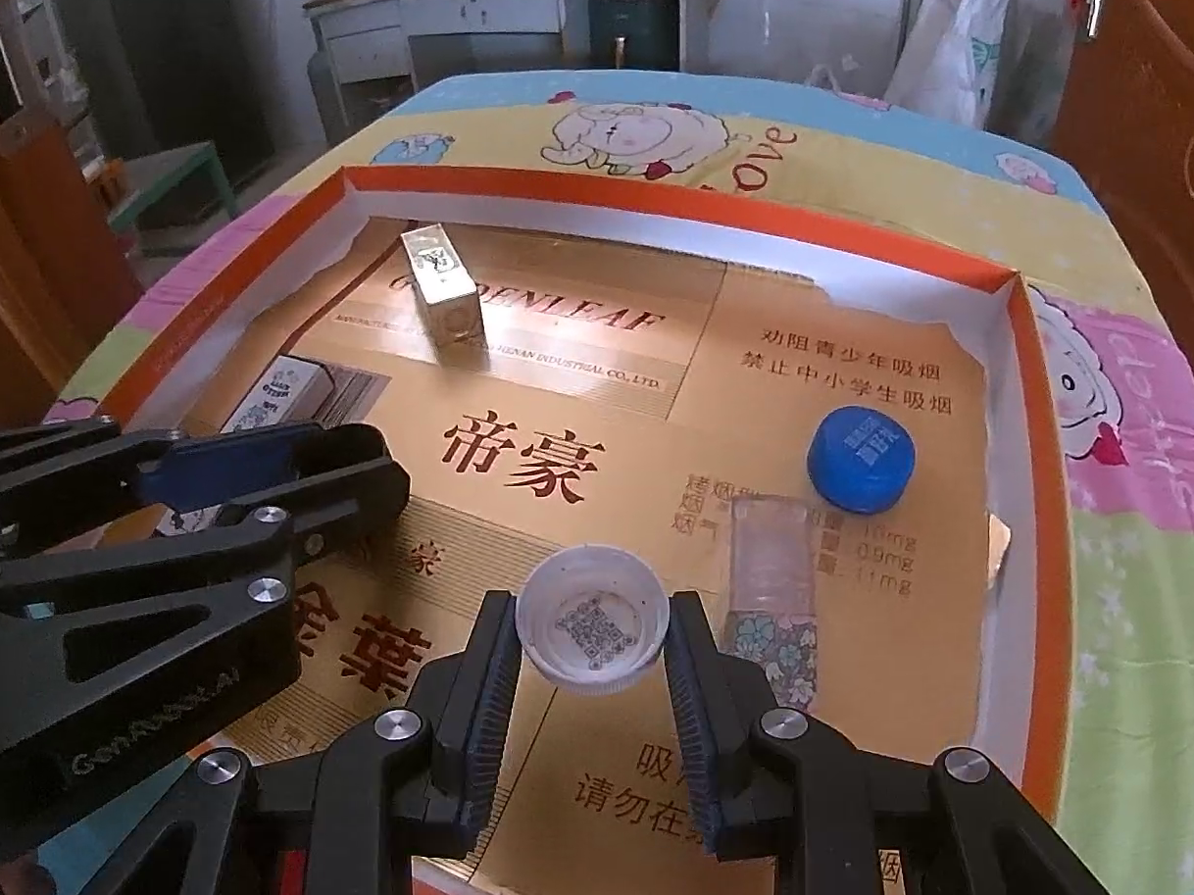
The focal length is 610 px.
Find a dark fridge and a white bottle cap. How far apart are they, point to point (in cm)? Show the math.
Dark fridge: pixel (156, 37), depth ≈ 145.1 cm
White bottle cap: pixel (592, 618), depth ≈ 11.7 cm
Gap in the image plane ≈ 238.5 cm
Depth gap = 145.1 − 11.7 = 133.4 cm
Distance = √(gap in the image plane² + depth gap²) = √(238.5² + 133.4²) = 273.3 cm
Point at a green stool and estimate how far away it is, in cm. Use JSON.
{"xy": [166, 174], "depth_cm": 109.3}
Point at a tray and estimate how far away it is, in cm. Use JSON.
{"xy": [1039, 410], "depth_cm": 14.2}
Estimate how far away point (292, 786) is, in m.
0.064
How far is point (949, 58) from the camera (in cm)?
89.5
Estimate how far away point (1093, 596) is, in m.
0.133
